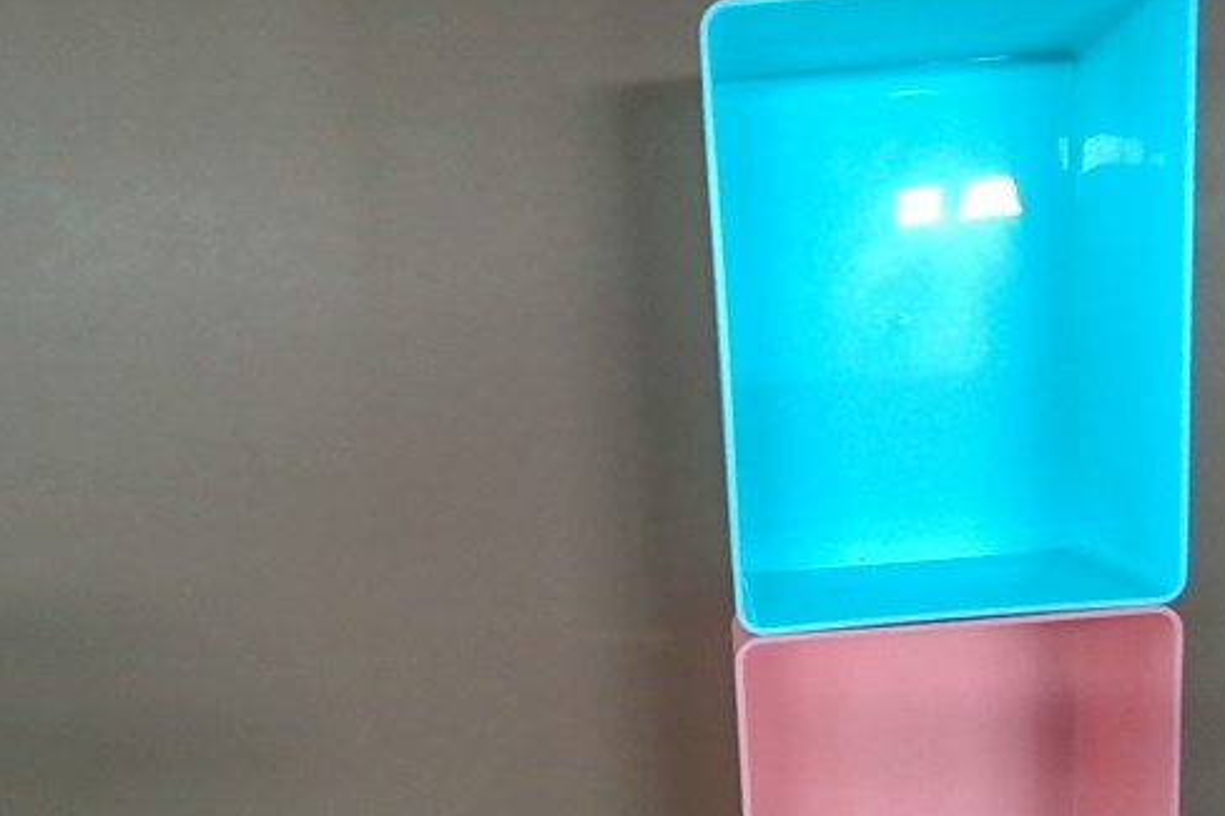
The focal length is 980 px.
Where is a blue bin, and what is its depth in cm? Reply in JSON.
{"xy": [952, 164], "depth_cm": 57.8}
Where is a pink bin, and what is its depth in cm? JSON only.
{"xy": [995, 756], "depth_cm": 63.5}
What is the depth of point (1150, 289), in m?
0.515
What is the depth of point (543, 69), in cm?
57.0
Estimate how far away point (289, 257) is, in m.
0.589
